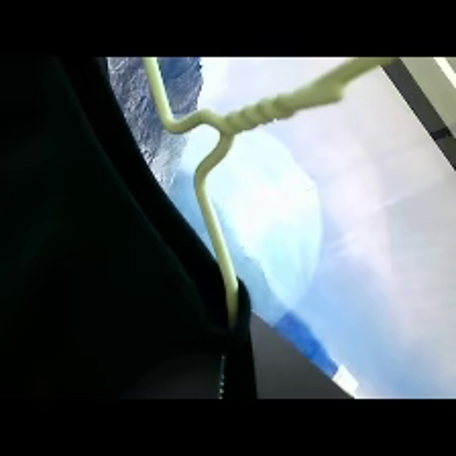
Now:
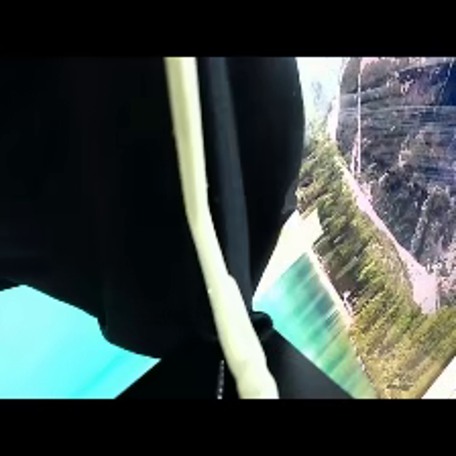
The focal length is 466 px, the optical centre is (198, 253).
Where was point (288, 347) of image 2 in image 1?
on the gripper
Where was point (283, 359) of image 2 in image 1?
on the gripper
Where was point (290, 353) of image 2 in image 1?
on the gripper
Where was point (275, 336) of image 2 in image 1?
on the gripper
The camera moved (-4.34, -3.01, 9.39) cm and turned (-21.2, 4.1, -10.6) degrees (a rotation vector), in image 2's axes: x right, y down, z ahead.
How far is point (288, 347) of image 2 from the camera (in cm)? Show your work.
In image 1: it moves with the camera, so can't triangulate
Depth by eye ≈ 12.9 cm
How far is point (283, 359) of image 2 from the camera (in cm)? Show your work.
In image 1: it moves with the camera, so can't triangulate
Depth by eye ≈ 12.4 cm
